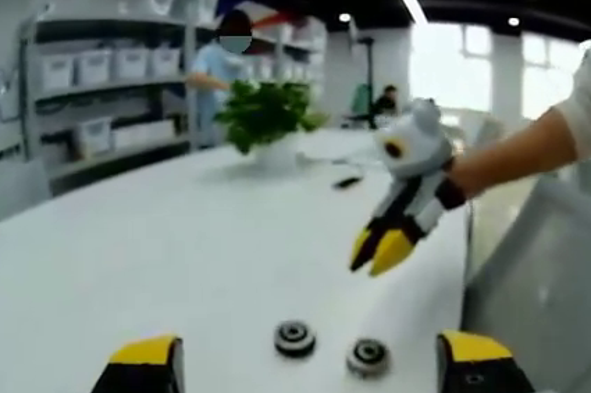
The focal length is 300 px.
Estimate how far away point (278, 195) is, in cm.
75.6
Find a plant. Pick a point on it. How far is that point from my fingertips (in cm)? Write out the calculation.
Where the fingertips would meet: pixel (312, 340), depth: about 11.6 cm
Plant: pixel (266, 111), depth: about 87.0 cm
Ahead = object depth - fingertip depth = 87.0 - 11.6 = 75.4 cm
Right of the fingertips: about -11.9 cm
Down from the fingertips: about -33.7 cm
Straight-line distance = sqrt(ahead^2 + right^2 + down^2) = sqrt(75.4^2 + (-11.9)^2 + (-33.7)^2) = 83.4 cm
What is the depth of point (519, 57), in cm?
372.0
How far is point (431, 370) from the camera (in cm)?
24.0
